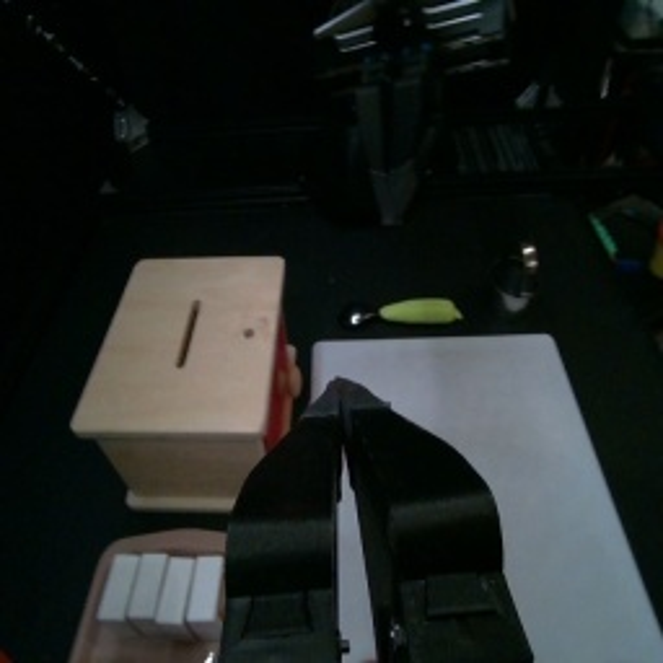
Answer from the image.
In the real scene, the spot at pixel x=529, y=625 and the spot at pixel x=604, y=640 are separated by 2.1in, point to point.
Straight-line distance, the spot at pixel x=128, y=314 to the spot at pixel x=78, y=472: 5.8in.
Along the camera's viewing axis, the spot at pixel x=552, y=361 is 17.5in out.
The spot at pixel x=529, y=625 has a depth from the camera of 12.4in.
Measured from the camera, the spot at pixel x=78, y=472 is 16.1in away.
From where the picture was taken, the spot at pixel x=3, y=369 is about 18.4in away.
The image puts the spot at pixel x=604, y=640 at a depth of 12.1in.
